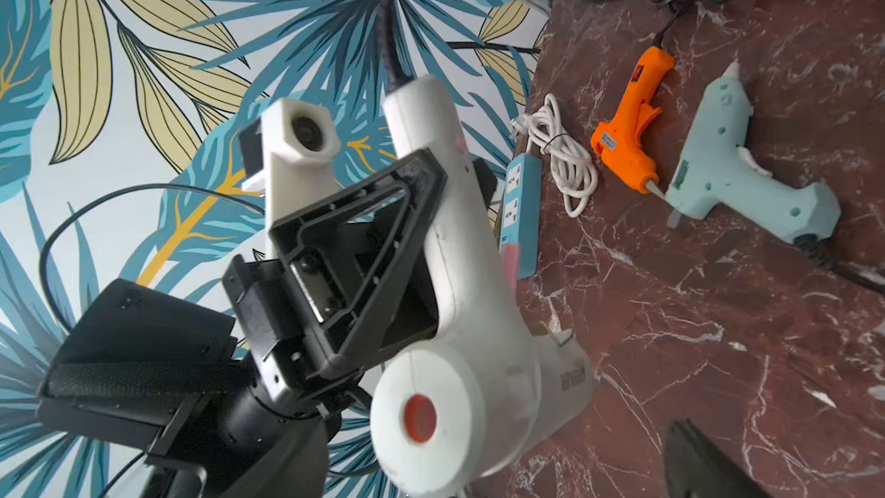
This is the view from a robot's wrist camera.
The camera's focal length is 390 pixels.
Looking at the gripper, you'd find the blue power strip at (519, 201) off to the right in this shot.
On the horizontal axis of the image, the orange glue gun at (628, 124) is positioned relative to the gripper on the right.
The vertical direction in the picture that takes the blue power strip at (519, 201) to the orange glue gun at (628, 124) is up.
